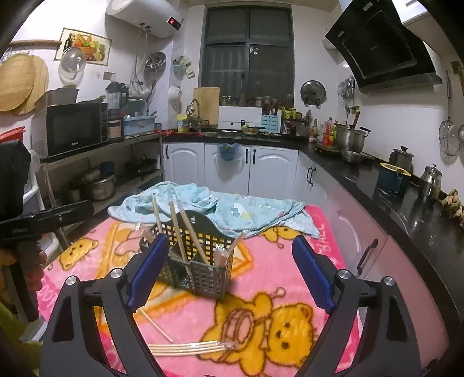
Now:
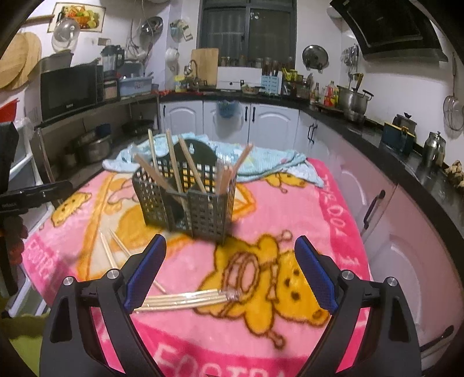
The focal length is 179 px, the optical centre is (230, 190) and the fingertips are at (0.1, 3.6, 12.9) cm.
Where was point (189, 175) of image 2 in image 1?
[191, 242]
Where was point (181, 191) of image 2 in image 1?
[184, 257]
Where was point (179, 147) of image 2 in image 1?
[181, 217]
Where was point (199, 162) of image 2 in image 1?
[200, 232]
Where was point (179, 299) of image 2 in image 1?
[184, 347]
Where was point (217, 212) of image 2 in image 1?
[216, 275]
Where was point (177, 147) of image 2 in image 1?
[179, 215]
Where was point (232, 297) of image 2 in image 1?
[229, 346]
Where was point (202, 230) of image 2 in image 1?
[204, 290]
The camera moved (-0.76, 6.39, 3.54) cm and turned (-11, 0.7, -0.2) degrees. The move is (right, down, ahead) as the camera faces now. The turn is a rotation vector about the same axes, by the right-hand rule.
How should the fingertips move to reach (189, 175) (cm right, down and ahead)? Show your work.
In image 1: (191, 242)
Lens distortion: too large to triangulate
Estimated depth ≈ 33.4 cm
Right of the camera = (x − centre x) × depth ÷ focal length = (189 − 230) × 33.4 ÷ 179 = -7.7 cm
Down from the camera = (y − centre y) × depth ÷ focal length = (175 − 190) × 33.4 ÷ 179 = -2.8 cm
Offset = (right, down, depth) − fingertips = (-7.7, -2.8, 33.4) − (0.1, 3.6, 12.9) = (-7.8, -6.4, 20.5) cm
Would closing now pinch that exact spot? no
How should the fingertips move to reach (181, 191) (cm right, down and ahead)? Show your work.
In image 1: (184, 257)
Lens distortion: too large to triangulate
Estimated depth ≈ 31.1 cm
Right of the camera ≈ -8.8 cm
Down from the camera ≈ 0.2 cm
Offset = (right, down, depth) − fingertips = (-8.8, 0.2, 31.1) − (0.1, 3.6, 12.9) = (-8.9, -3.4, 18.2) cm
Would closing now pinch that exact spot? no
